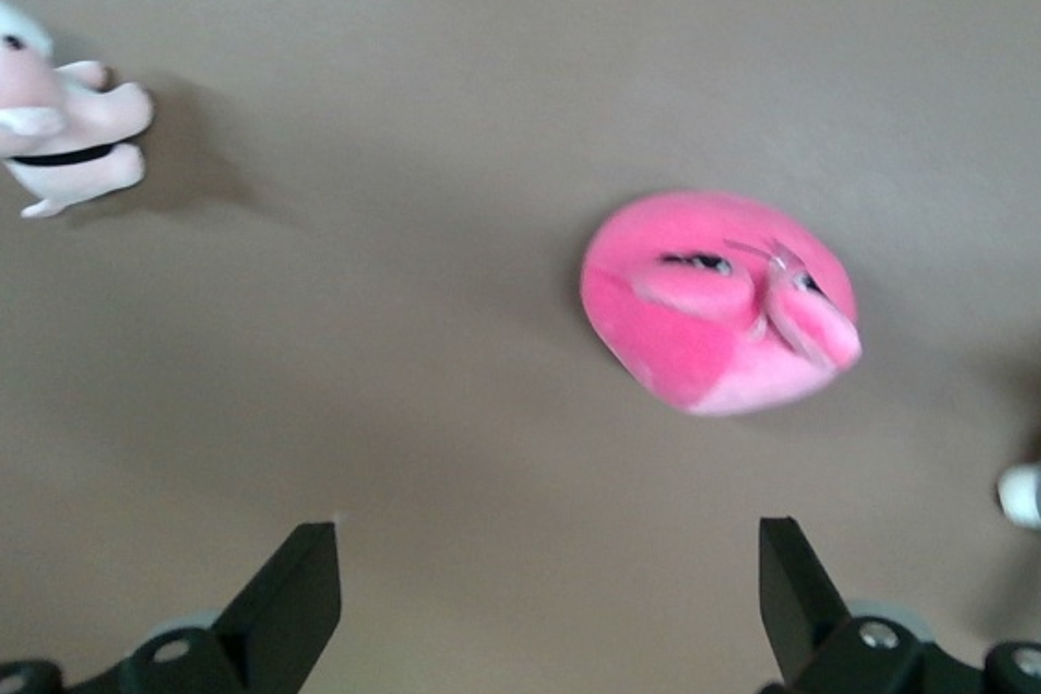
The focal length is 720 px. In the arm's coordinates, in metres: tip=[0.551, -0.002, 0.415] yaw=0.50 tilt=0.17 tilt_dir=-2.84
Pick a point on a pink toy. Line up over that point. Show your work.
Pink toy: at (723, 300)
Where the gripper would land: (652, 329)
Gap right in the image ~ 0.043 m
Gap up in the image ~ 0.023 m
Image right, in the arm's axes = (cos(yaw), sin(yaw)) = (cos(0.50), sin(0.50)) = (0.878, 0.479)
Image up, in the arm's axes = (-sin(yaw), cos(yaw)) = (-0.479, 0.878)
Move = gap right * image right + gap up * image up = 0.043 * (0.878, 0.479) + 0.023 * (-0.479, 0.878) = (0.027, 0.041) m
Target = tip + move = (0.551, -0.002) + (0.027, 0.041) = (0.578, 0.039) m
Length of the move = sqrt(0.027**2 + 0.041**2) = 0.049 m
Already lined up (within 0.02 m)? 0.049 >= 0.02, so no
